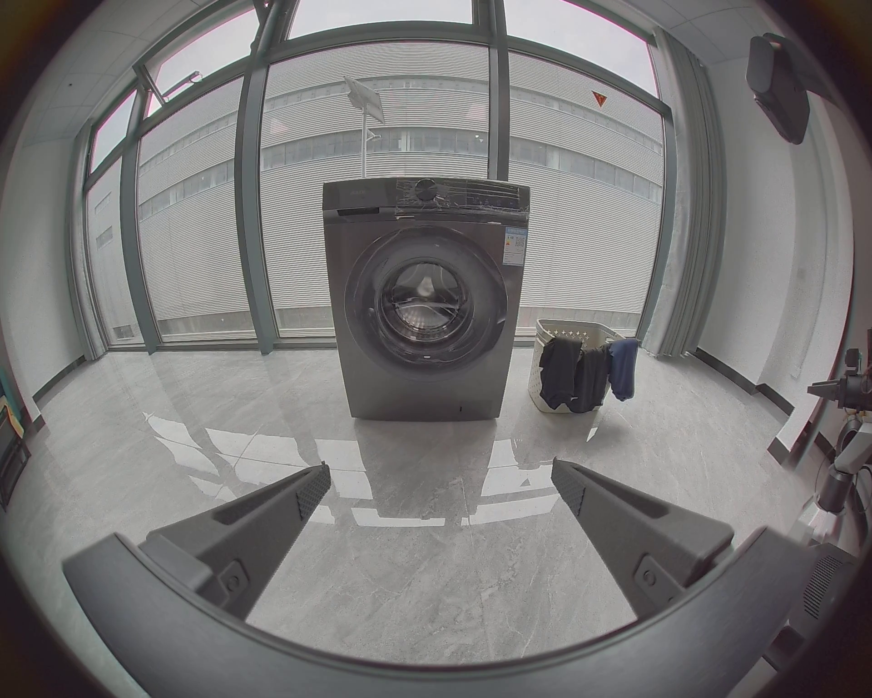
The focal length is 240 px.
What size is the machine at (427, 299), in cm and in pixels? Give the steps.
Physical size ≈ 57.6 cm
Endpoints: (330, 299), (519, 299)
Size in pixels = 519 − 330 = 189 px
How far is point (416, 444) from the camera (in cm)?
80.2
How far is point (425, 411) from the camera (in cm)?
87.3
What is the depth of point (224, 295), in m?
1.322
